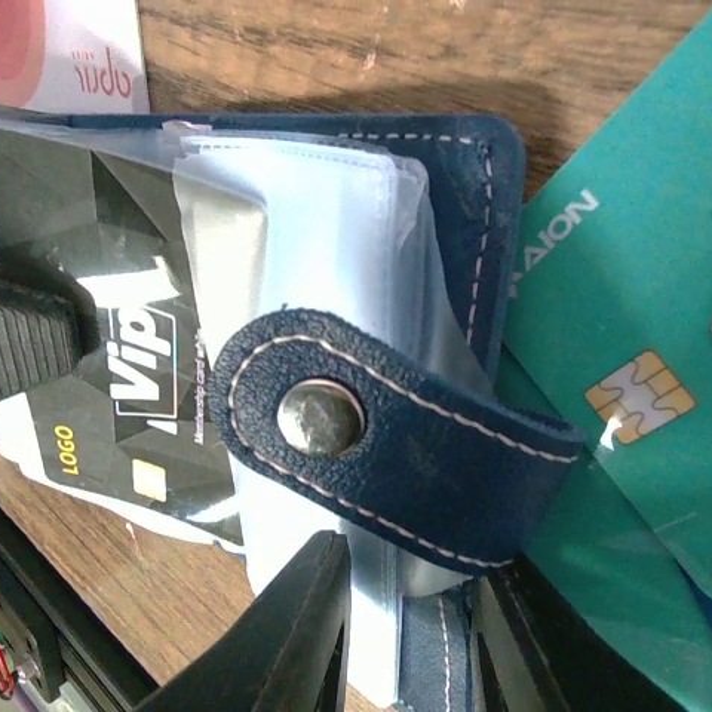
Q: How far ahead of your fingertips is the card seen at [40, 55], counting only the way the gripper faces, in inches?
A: 2.7 in
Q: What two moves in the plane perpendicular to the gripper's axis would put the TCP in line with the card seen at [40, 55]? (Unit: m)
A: Left: 0.082 m, up: 0.078 m
